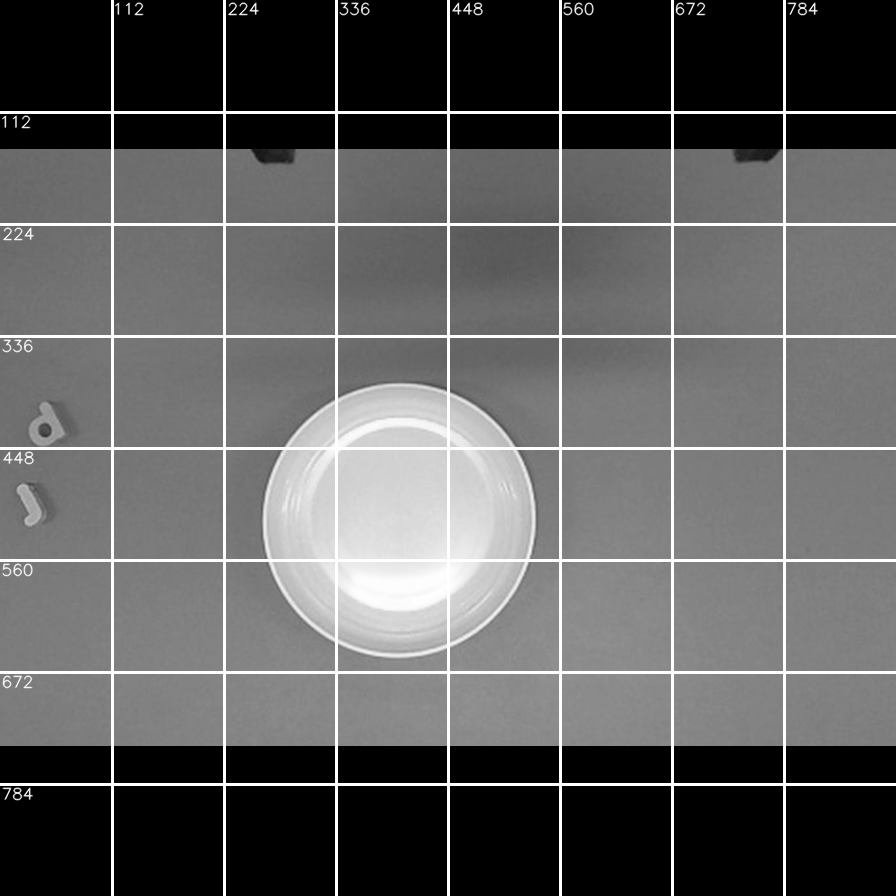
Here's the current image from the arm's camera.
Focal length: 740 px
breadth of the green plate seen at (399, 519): 200 mm
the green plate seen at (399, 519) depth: 556 mm
